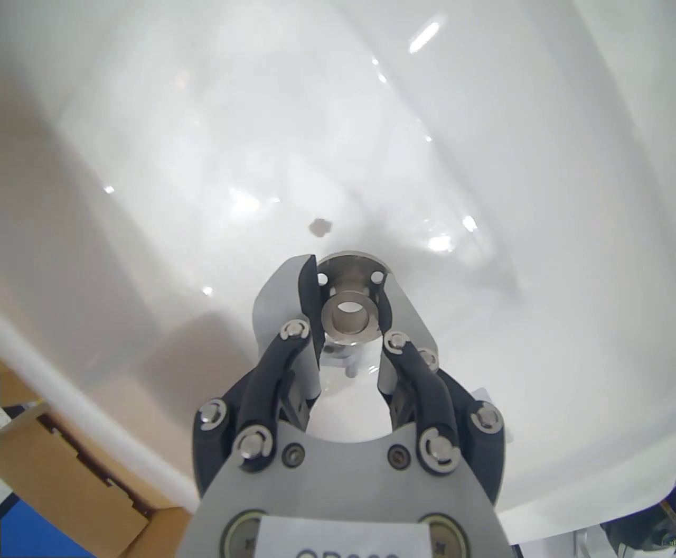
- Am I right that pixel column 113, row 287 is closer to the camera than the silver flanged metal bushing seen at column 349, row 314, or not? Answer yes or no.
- No
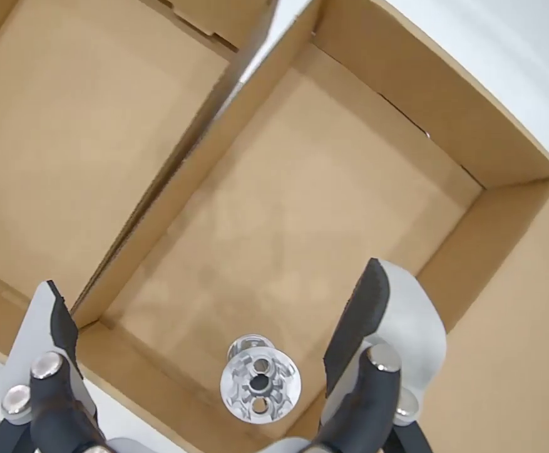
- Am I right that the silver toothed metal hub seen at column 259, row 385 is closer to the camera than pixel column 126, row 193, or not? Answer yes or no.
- Yes
